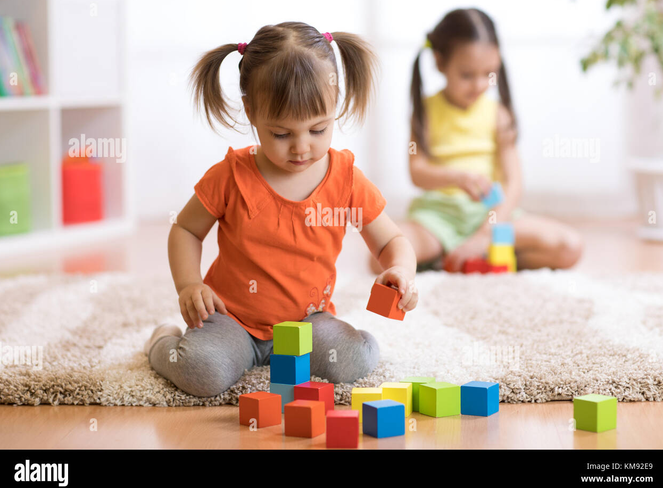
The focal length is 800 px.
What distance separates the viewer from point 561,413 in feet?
3.25

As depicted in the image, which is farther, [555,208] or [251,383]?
[555,208]

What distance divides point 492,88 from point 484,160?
2.18 feet

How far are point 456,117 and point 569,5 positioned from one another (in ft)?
3.35

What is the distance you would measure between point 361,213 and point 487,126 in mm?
1039

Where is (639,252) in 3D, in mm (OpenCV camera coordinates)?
(850, 23, 2195)

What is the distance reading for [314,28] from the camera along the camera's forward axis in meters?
1.11

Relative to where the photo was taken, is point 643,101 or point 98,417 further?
point 643,101

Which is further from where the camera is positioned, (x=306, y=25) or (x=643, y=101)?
(x=643, y=101)

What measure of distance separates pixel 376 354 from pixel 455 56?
111 centimetres

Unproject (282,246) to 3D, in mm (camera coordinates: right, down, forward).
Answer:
(-70, 3, 1139)

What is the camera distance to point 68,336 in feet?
4.33

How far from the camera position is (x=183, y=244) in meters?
1.14

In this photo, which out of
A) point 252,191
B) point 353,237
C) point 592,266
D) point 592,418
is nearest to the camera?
point 592,418

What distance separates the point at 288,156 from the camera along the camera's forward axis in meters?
1.06

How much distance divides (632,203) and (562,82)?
51 cm

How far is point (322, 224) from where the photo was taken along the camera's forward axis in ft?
3.77

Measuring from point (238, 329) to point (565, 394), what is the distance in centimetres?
45

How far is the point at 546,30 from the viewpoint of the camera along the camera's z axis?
111 inches

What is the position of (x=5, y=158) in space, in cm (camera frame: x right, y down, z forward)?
(-98, -26, 240)

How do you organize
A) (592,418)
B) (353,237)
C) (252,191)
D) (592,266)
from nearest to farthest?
(592,418) < (252,191) < (592,266) < (353,237)

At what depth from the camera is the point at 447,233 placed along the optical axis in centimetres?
200

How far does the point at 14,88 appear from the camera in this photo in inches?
92.1
